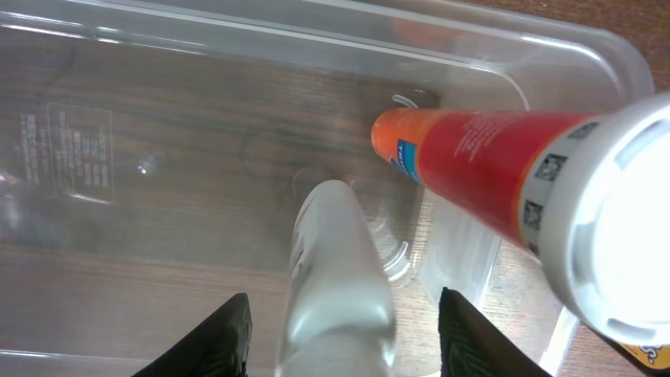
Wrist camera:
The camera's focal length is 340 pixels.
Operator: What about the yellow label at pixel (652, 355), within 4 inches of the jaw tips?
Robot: no
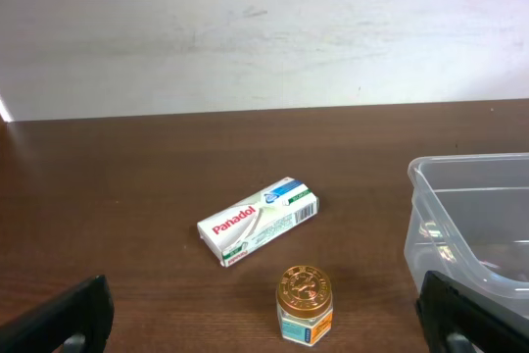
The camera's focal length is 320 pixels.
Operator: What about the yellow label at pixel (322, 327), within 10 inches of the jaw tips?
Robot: yes
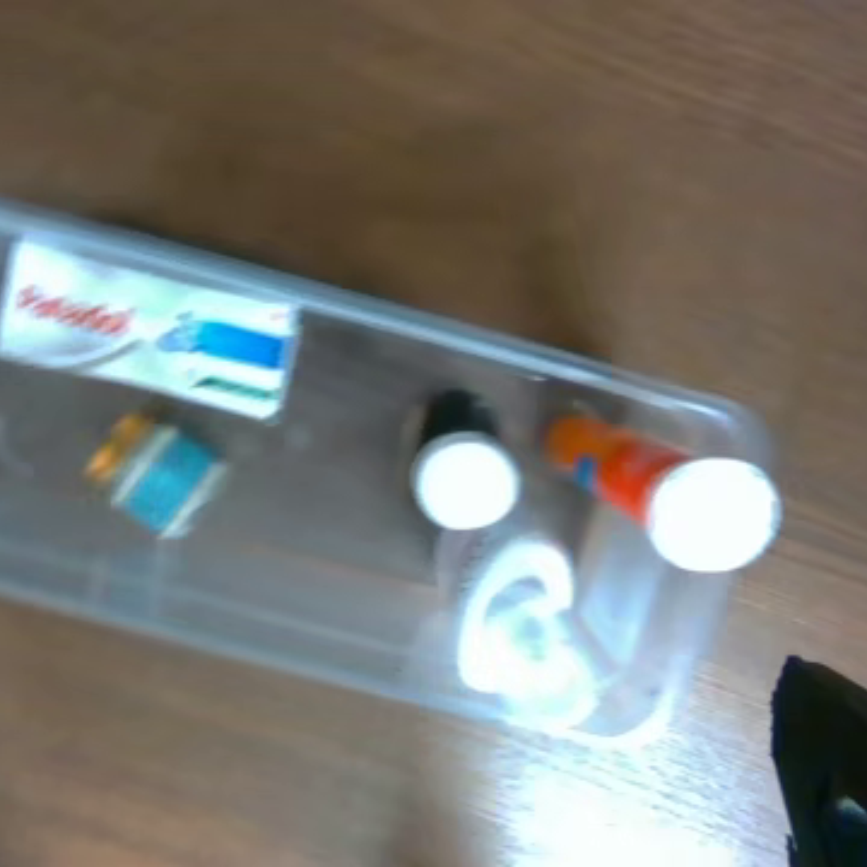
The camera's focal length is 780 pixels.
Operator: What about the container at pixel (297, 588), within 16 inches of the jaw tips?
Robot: yes
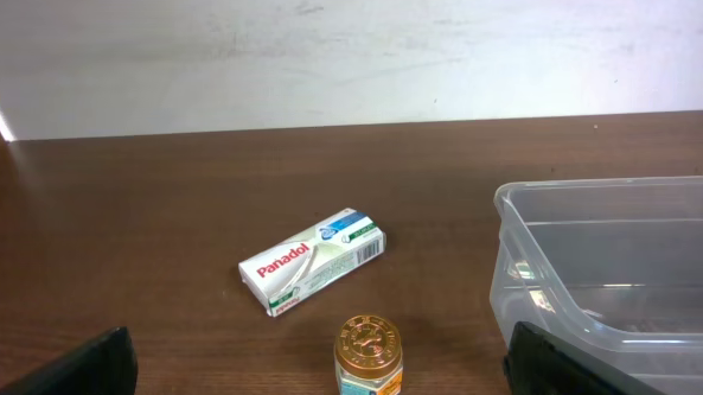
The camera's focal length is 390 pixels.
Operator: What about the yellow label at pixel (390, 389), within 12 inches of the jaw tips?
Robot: yes
